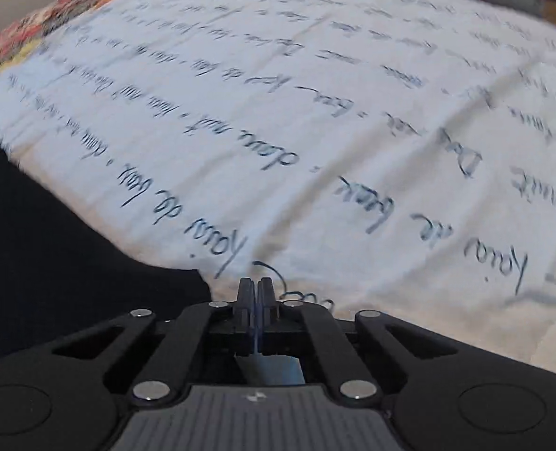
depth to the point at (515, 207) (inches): 7
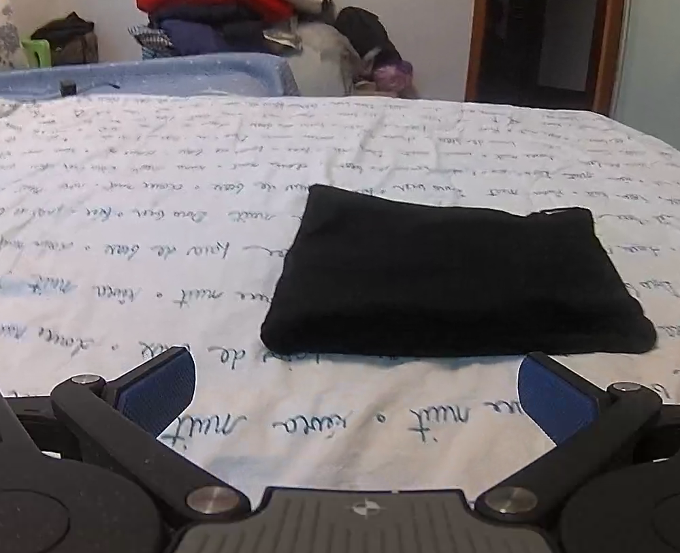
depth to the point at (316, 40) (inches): 86
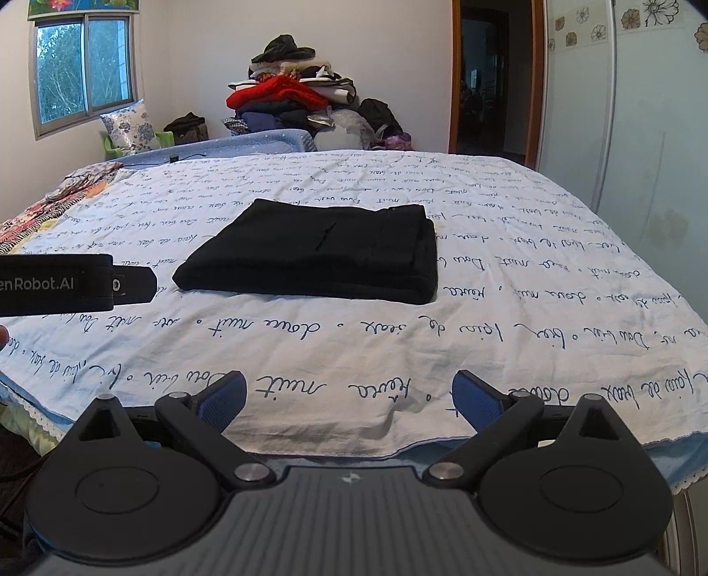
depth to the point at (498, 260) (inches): 14
